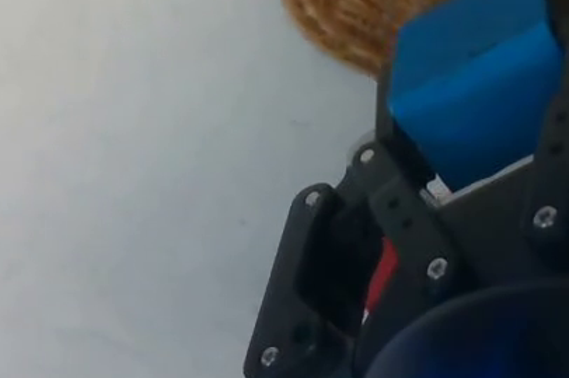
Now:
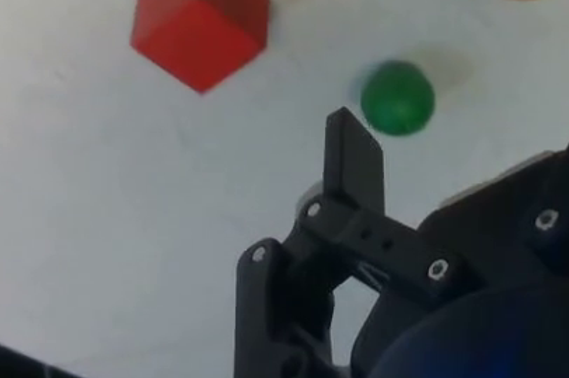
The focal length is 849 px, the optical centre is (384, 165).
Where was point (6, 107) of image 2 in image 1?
[194, 335]
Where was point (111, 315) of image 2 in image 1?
out of view
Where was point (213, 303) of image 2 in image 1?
out of view
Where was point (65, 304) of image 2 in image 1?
out of view
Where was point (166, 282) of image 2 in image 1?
out of view
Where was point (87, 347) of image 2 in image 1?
out of view
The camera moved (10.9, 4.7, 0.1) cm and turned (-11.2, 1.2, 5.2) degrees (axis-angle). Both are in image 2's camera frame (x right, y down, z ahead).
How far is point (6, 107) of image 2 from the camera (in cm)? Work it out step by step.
Same point in image 1: (194, 335)
Lens distortion: small
Corrected for the turn = (194, 335) rotated by (11.2, -1.2, -5.2) degrees = (188, 184)
Parallax in x = 188 - 6 = 182 px
Pixels from centre = 188 - 384 = -196 px
Depth = (focal length · move right - pixels from centre · move ahead) / parallax = (849 · 10.9 - (-196) · 0.1) / 182 = (9254.1 - (-19.6)) / 182 = 9273.7 / 182 = 51.0 cm
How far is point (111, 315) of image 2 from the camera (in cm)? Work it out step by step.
Same point in image 1: out of view, so can't triangulate
Depth ≈ 70.3 cm
